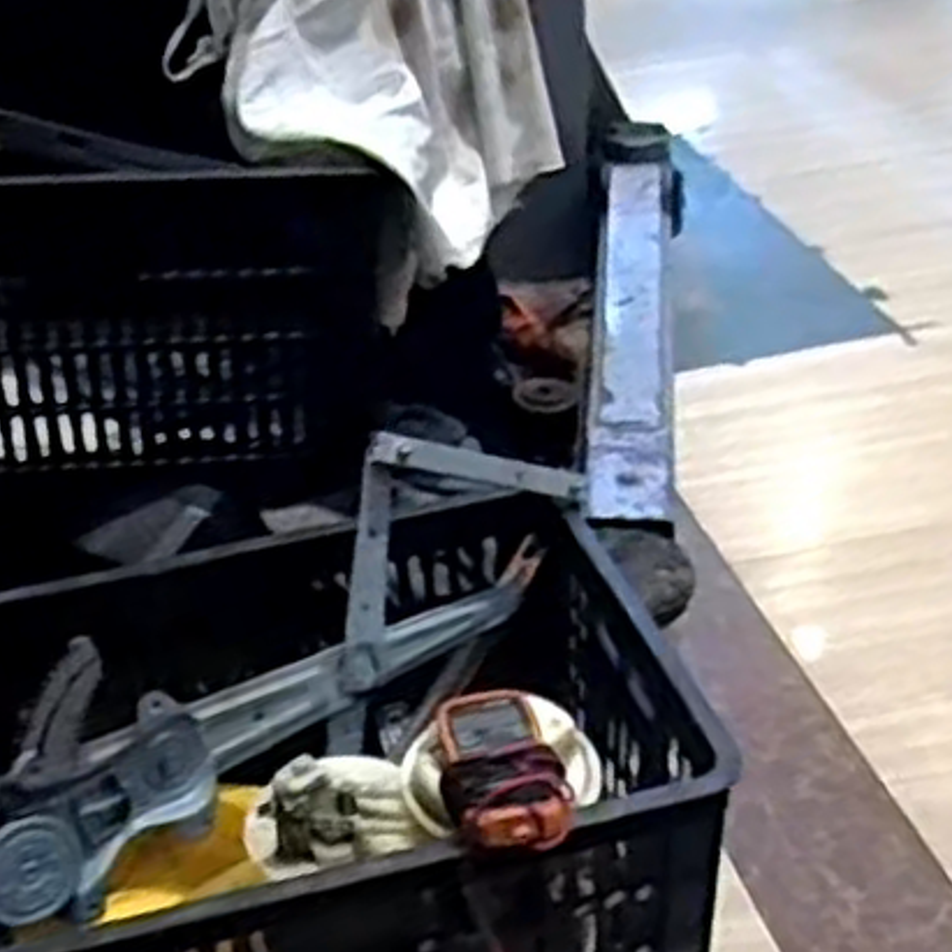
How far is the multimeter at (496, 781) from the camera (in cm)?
81.0
